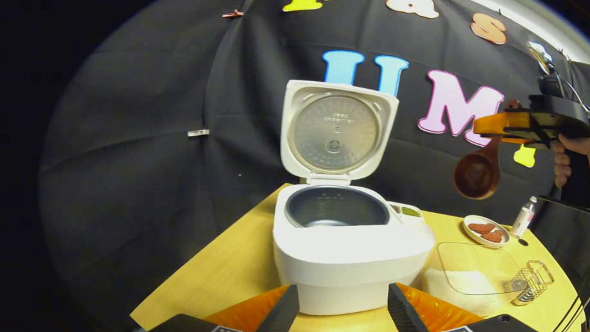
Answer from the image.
How much farther from the viewer is the yellow table at (217, 274) than the white rice cooker at (349, 255)?
(A) 0.039 m
(B) 0.151 m
(C) 0.077 m
B
How much farther from the viewer is the spot at pixel (177, 127) than the spot at pixel (358, 172)?
(A) 0.247 m
(B) 0.141 m
(C) 0.080 m
(D) 0.046 m
A
How much farther from the viewer is the spot at pixel (383, 87) than the spot at pixel (352, 266)?
(A) 0.127 m
(B) 0.465 m
(C) 0.243 m
B
How much farther from the viewer is the spot at pixel (240, 88) than the spot at pixel (417, 233)?
(A) 0.577 m
(B) 0.919 m
A
Let me know the depth of the spot at pixel (321, 251).
(A) 0.427 m
(B) 0.204 m
(C) 0.097 m
(D) 0.896 m
B
need distance the white rice cooker at (349, 255) to the yellow table at (217, 274)
(A) 0.303 m
(B) 0.511 m
A
